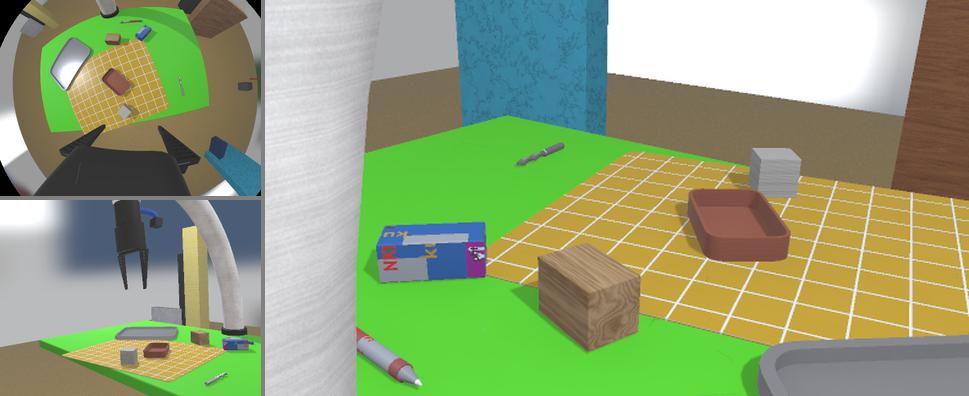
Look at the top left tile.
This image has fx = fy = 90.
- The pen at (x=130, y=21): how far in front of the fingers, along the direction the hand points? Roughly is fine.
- The pen at (x=130, y=21) is 201 mm ahead.
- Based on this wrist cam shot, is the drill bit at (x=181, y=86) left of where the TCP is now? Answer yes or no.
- No.
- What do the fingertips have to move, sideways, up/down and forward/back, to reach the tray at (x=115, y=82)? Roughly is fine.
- Head 75 mm left, 89 mm up and 193 mm forward.
